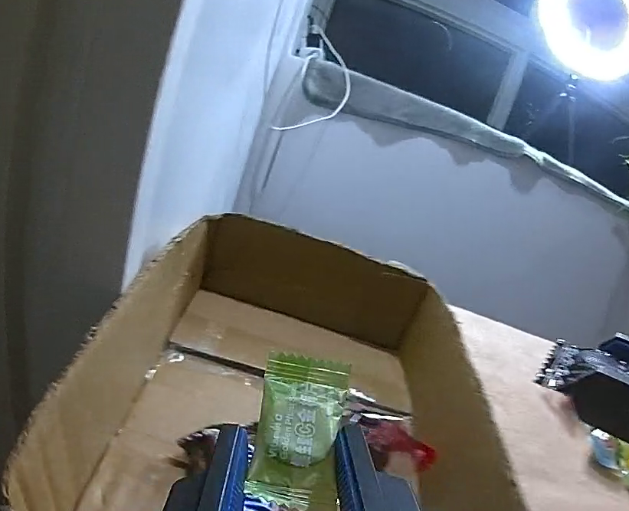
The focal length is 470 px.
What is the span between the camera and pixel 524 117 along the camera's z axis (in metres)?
1.534

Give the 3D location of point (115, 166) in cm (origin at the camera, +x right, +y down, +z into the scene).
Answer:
(-7.6, -3.6, 16.8)

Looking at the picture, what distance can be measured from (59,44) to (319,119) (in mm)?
682

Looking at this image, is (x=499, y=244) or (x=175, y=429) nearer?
(x=175, y=429)

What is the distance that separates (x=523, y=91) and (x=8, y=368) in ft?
5.607

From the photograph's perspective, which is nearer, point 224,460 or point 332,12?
point 224,460

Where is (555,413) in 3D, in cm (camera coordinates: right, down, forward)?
(20.8, 12.8, 34.9)

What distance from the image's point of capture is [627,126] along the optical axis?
1212mm

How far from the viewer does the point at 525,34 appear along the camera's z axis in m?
1.420

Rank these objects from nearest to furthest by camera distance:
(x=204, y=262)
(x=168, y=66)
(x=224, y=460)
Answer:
(x=224, y=460)
(x=168, y=66)
(x=204, y=262)

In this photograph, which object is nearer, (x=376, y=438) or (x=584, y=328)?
(x=376, y=438)

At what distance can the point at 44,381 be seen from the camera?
0.698 ft

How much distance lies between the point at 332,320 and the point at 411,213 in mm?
566

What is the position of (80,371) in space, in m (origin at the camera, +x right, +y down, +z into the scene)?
(-0.083, 0.040, 0.149)

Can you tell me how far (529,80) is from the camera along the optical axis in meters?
1.484

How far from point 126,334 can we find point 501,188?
809 millimetres

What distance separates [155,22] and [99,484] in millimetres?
180

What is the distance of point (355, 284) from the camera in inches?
13.18

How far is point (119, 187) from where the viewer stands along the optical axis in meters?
0.172

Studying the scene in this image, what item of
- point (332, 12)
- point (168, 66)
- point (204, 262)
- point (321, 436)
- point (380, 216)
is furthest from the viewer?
point (332, 12)

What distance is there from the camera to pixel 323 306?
340mm

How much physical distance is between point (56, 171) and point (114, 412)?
0.108m

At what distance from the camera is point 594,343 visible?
38.56 inches
